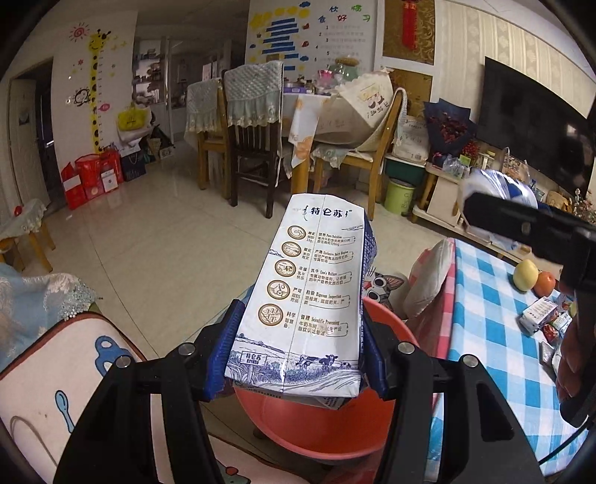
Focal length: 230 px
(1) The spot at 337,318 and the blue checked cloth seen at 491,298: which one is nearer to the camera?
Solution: the spot at 337,318
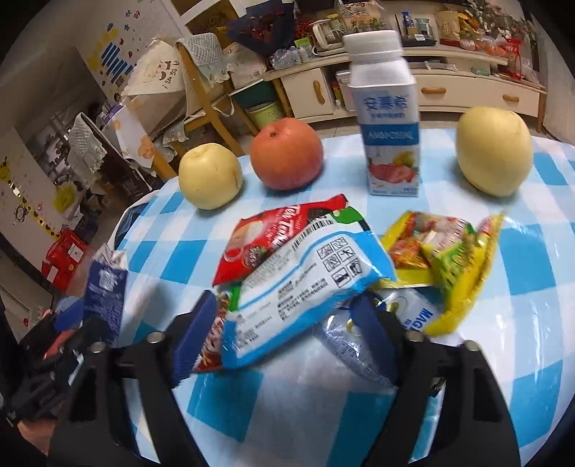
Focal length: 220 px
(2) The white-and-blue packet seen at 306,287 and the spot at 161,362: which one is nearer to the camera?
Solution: the spot at 161,362
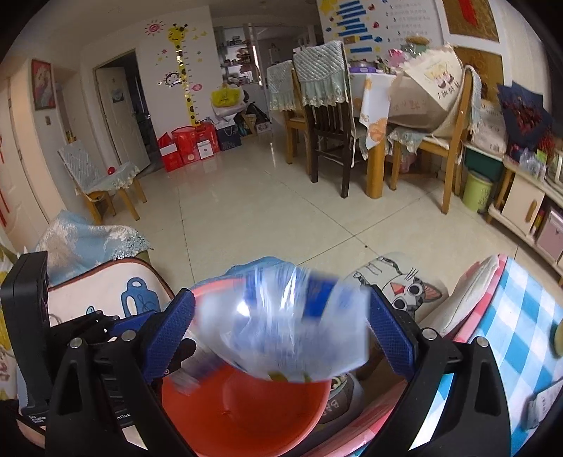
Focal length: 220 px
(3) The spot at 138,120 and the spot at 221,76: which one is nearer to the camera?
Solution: the spot at 221,76
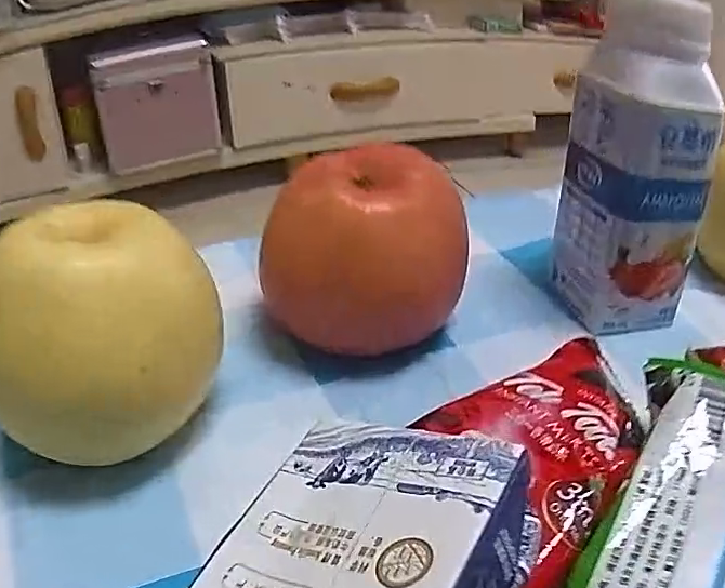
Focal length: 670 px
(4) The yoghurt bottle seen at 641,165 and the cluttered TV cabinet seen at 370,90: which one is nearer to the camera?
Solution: the yoghurt bottle
